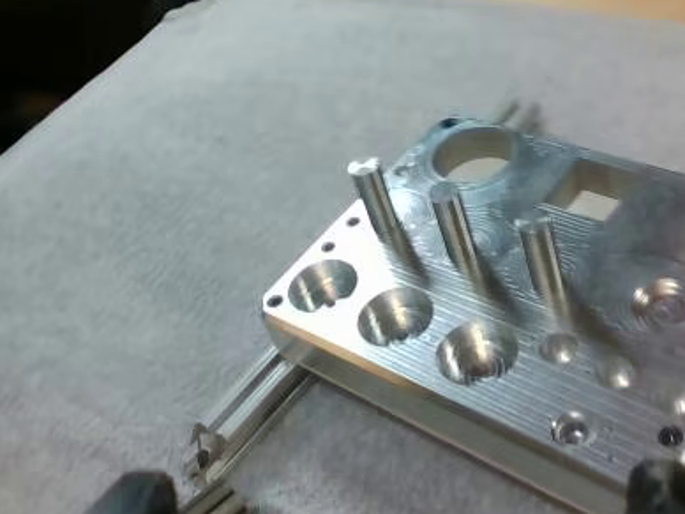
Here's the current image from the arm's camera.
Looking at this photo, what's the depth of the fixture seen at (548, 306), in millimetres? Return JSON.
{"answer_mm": 527}
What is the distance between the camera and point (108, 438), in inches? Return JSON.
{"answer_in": 24}
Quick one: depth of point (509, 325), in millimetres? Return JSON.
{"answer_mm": 525}
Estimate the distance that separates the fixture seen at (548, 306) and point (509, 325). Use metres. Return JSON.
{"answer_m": 0.02}
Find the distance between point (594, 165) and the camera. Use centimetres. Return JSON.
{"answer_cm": 59}
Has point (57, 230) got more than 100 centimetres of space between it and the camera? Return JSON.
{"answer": false}
